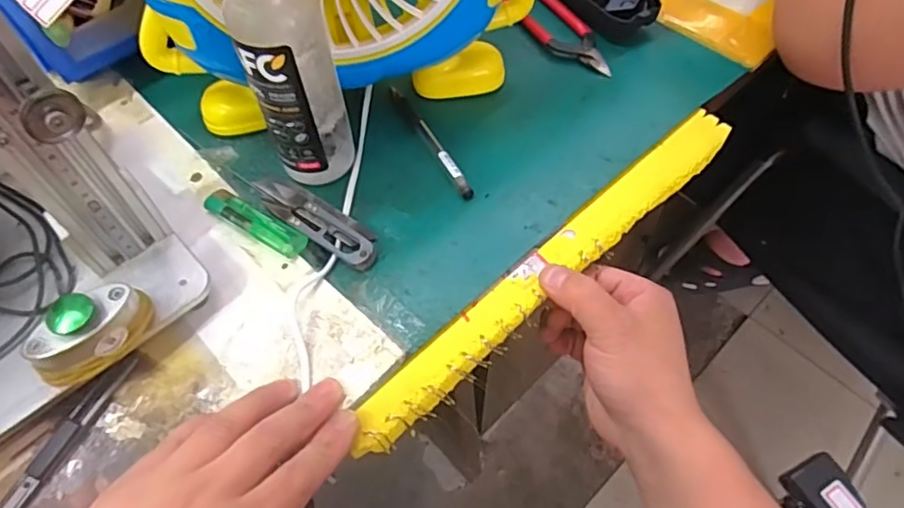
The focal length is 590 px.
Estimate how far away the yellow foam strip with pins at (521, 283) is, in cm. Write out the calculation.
Endpoints: (353, 449), (720, 120)
Actual size ≈ 31.2 cm
Size in the image = √((720 − 353)² + (449 − 120)²) = 493 px
Distance = focal length × actual size ÷ size in the image = 590 × 31.2 ÷ 493 = 37.3 cm
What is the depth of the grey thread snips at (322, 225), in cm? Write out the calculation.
Endpoints: (254, 181), (376, 258)
Actual size ≈ 9.6 cm
Size in the image = √((376 − 254)² + (258 − 181)²) = 144 px
Distance = focal length × actual size ÷ size in the image = 590 × 9.6 ÷ 144 = 39.3 cm
